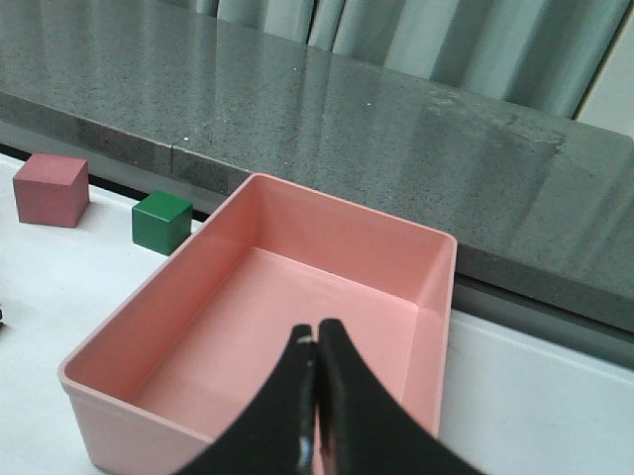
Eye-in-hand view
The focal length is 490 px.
The distance from the camera to the spot at pixel (601, 124) comes out to 104.7 cm.
The estimated distance from the spot at pixel (601, 124) to the spot at pixel (183, 370) is 101.3 cm.
The camera is separated from the spot at pixel (84, 89) by 66.5 cm.
